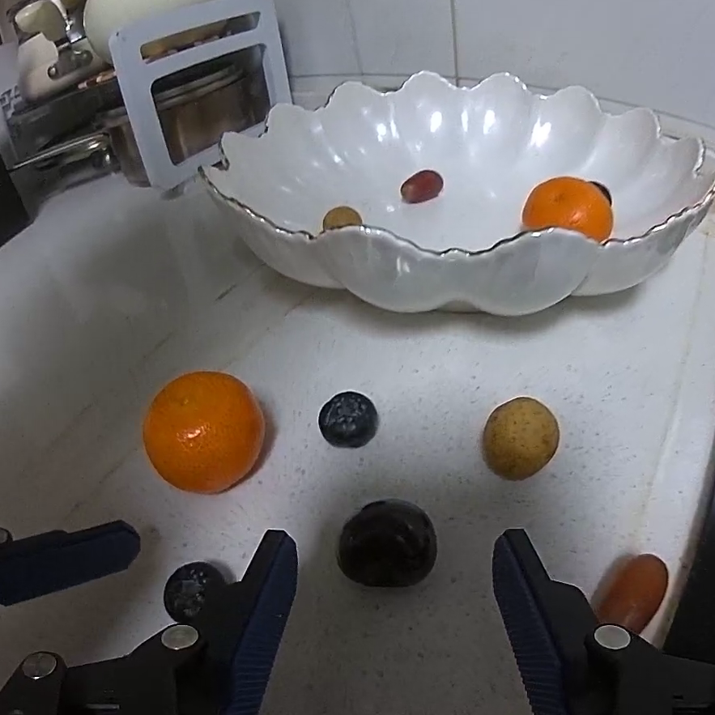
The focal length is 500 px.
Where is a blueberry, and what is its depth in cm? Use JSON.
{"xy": [348, 417], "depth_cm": 18.1}
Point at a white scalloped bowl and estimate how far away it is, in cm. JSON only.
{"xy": [385, 136], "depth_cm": 33.6}
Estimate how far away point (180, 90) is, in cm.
35.4
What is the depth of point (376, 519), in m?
0.142
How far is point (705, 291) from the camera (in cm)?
23.6
